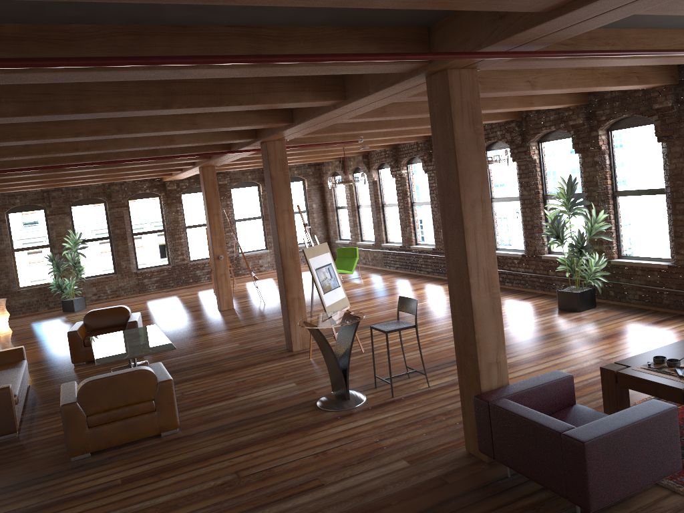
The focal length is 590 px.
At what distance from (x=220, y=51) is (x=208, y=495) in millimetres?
3384

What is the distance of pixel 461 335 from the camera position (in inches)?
187

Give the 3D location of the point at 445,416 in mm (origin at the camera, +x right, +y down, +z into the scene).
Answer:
(996, 1796, 5675)

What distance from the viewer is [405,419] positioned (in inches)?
225

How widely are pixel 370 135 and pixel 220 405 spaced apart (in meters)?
5.81

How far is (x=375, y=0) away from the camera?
2725 millimetres

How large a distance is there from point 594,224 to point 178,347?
6.85 meters

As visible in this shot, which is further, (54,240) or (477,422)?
(54,240)

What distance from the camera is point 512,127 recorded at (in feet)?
34.1

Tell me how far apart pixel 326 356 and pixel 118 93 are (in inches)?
133

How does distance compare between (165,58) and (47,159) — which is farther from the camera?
(47,159)

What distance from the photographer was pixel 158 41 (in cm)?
356

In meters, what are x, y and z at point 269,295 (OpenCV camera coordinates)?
(-1.70, 1.56, 13.89)

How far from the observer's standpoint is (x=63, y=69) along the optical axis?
3.34 m

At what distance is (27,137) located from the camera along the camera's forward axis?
19.2 ft

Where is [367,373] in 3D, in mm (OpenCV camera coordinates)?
(315, 1770, 7245)

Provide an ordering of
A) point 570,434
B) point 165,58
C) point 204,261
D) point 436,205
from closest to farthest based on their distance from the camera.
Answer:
point 165,58 → point 570,434 → point 436,205 → point 204,261

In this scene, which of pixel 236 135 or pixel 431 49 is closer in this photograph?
pixel 431 49

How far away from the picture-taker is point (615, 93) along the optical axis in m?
8.64

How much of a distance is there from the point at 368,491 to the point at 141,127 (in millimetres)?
4284

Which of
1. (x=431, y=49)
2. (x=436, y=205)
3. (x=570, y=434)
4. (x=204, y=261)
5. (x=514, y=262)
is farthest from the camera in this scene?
(x=204, y=261)

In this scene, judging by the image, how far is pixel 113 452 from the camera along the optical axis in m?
5.77

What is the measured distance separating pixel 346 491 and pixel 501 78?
4.52 metres
